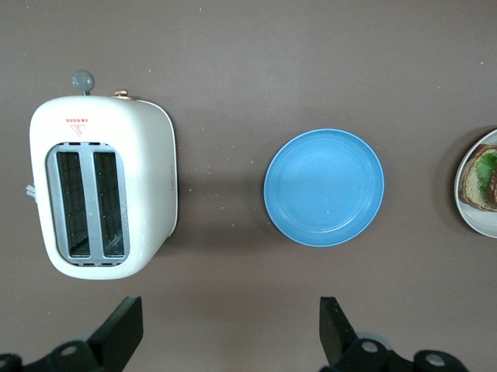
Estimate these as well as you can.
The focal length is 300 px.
- Compared with the toaster, is the blue plate at pixel [324, 181] further right or left in the photo?
= right
- Which way, right or left, should the bread slice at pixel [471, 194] be shifted to be centred horizontally in the image?
= left
- I need the sandwich at the blue plate at pixel [324, 181]. Do I move it left or right in the picture?
= left
- Is the blue plate at pixel [324, 181] too wide to fit in the gripper, which opens to 0.083 m? Return a boolean.
= true
